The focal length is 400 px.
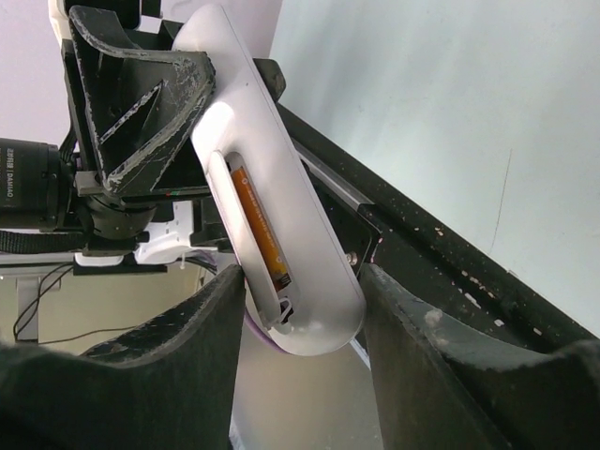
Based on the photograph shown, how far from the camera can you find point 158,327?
8.7 cm

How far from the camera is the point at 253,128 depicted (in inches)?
5.71

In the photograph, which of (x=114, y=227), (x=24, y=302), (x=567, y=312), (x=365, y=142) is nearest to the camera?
(x=567, y=312)

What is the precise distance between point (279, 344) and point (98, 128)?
13.0 centimetres

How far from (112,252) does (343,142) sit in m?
0.252

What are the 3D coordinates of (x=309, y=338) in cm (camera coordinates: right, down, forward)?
(0.3, 3.7, 13.2)

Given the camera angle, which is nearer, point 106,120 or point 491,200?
point 106,120

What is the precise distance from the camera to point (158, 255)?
18.94 inches

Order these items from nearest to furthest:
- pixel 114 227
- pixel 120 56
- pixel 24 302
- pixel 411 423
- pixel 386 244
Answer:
pixel 411 423
pixel 120 56
pixel 114 227
pixel 386 244
pixel 24 302

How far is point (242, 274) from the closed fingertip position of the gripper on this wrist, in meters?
0.023

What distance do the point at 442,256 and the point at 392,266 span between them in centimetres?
5.0

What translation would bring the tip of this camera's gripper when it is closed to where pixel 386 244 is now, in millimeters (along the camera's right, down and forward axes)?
(78, 0, 218)

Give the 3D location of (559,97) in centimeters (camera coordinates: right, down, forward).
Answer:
(16.0, -7.9, 24.6)

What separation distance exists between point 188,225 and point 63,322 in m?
0.429

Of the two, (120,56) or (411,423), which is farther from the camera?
(120,56)

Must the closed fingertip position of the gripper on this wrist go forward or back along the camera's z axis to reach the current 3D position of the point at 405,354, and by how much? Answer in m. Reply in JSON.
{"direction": "back", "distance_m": 0.063}

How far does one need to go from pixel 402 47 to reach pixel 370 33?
5.3 centimetres

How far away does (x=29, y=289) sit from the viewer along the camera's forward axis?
639mm

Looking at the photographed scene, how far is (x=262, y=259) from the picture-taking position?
138 millimetres

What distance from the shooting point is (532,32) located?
0.261m

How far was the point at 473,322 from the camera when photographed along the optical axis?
0.291 m

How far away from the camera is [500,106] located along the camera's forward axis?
0.280m

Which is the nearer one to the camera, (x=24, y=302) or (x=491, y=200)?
(x=491, y=200)

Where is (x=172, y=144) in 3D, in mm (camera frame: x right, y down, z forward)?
(-52, -32, 164)

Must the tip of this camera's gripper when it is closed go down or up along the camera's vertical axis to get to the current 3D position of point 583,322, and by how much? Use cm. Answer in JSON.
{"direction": "down", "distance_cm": 4.0}

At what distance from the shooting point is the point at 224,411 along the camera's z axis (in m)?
0.110

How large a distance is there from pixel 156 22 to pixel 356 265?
26.2cm
